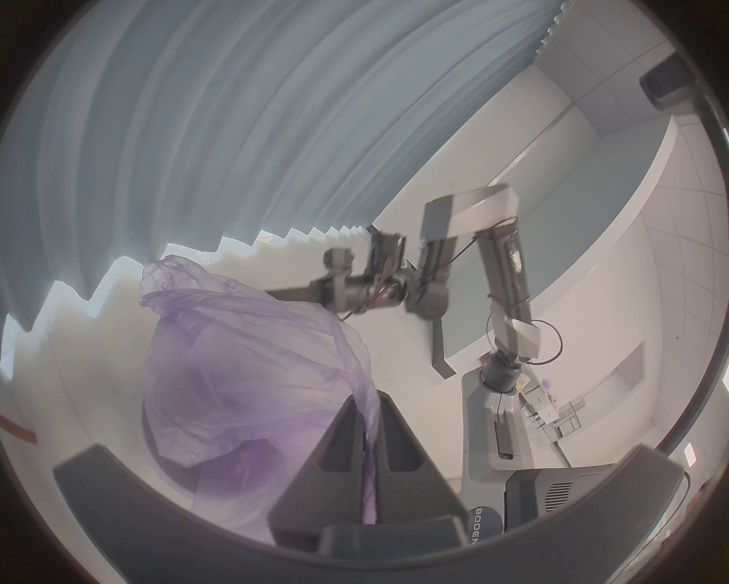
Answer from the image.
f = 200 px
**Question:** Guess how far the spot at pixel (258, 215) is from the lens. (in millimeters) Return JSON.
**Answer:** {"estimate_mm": 618}

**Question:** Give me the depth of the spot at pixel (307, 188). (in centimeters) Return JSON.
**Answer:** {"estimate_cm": 73.9}

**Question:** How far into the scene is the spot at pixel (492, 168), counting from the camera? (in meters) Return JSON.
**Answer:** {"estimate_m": 1.381}

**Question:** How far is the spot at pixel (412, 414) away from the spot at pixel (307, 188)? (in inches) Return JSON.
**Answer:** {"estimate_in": 41.7}

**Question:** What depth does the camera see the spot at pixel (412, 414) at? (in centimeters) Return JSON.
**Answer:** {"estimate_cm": 75.3}

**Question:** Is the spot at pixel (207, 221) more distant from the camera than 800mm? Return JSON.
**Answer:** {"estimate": false}

